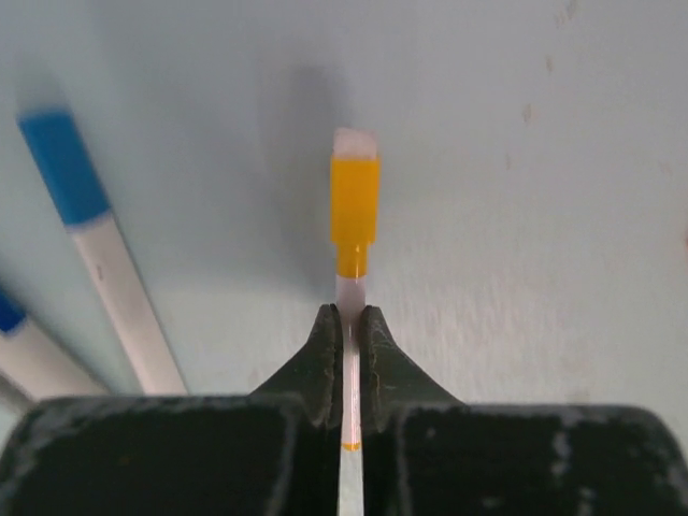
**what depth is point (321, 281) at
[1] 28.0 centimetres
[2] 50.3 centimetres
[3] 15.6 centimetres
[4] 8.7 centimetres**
[3]

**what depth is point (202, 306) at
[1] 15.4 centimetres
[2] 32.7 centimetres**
[1]

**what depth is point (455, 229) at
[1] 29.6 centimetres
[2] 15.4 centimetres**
[2]

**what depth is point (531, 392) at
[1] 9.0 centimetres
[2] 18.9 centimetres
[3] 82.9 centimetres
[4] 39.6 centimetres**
[2]

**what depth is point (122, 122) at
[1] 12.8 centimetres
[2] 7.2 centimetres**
[1]

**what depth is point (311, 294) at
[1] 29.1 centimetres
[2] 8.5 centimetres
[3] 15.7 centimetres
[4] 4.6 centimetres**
[3]

